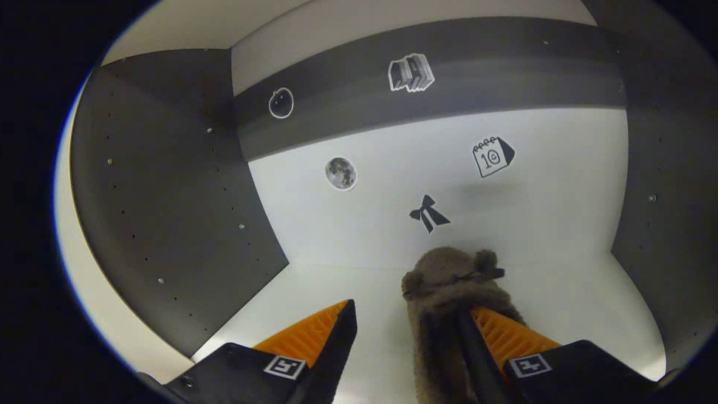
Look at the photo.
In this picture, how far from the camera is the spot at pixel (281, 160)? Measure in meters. Roughly 0.304 m from the viewpoint.
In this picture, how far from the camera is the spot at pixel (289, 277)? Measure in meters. Roughly 0.345 m from the viewpoint.
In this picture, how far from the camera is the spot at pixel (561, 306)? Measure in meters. Roughly 0.141 m from the viewpoint.
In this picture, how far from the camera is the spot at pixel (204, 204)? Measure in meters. Roughly 0.265 m from the viewpoint.
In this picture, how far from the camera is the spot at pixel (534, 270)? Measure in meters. Roughly 0.208 m from the viewpoint.
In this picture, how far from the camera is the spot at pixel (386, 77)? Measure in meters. Roughly 0.209 m from the viewpoint.
